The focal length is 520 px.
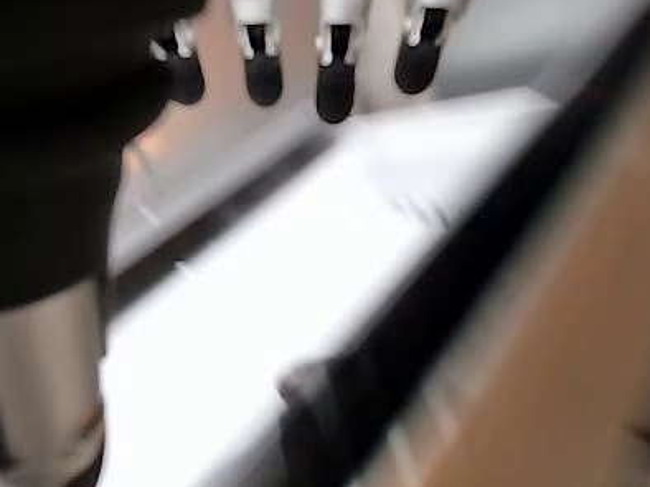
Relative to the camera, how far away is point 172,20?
6.4 cm

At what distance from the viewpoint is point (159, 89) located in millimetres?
73

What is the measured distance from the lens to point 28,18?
47 mm

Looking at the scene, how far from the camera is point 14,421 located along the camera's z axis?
10.0cm

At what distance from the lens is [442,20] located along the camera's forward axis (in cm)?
15.2

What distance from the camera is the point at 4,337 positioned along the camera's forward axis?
8.7 centimetres

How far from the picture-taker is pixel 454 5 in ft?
0.475

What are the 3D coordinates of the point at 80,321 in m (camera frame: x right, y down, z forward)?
(-0.046, 0.015, 0.093)

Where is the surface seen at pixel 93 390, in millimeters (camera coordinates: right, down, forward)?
(-54, 34, 117)

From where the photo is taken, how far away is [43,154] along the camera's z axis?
0.060m

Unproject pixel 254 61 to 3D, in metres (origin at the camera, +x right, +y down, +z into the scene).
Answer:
(-0.024, -0.062, 0.173)

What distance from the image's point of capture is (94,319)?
0.098 meters
